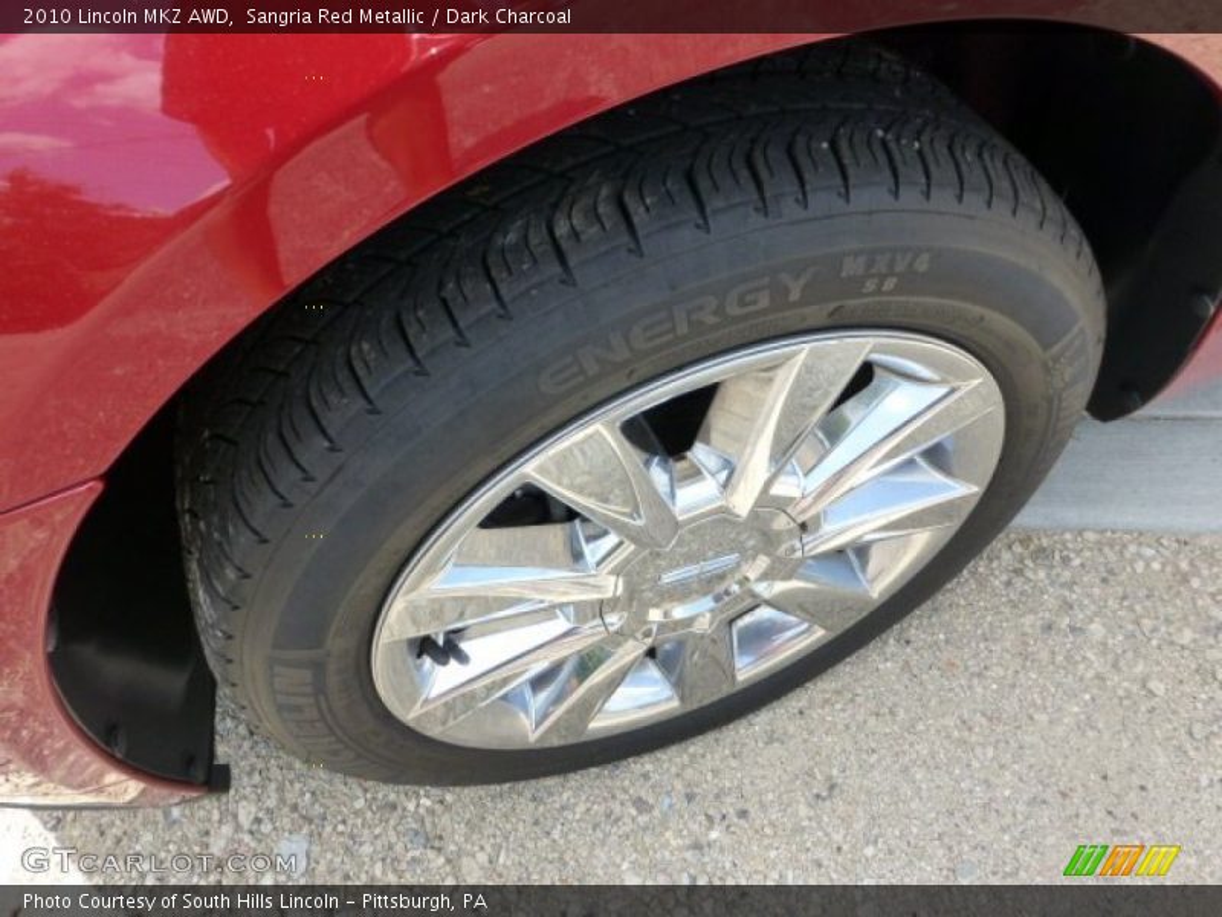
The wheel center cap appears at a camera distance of 1230mm.
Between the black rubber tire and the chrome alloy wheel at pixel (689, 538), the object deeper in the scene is the chrome alloy wheel.
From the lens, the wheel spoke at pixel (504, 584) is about 1163mm away.
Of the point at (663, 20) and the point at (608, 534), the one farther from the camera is the point at (608, 534).
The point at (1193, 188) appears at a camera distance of 1226mm.
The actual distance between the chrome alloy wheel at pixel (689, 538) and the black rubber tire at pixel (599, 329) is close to 223mm.
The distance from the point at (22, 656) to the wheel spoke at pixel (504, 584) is 306mm.
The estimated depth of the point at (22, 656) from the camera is 1080mm.
